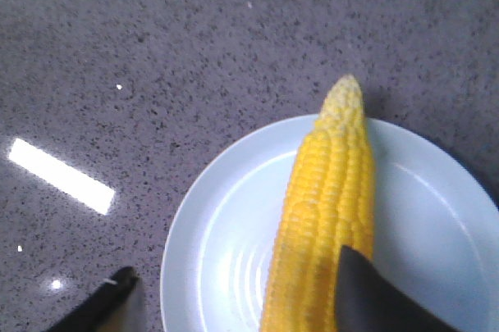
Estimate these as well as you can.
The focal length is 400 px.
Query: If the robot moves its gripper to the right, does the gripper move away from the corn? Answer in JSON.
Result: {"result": false}
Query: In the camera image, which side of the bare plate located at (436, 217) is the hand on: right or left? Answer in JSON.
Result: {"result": "left"}
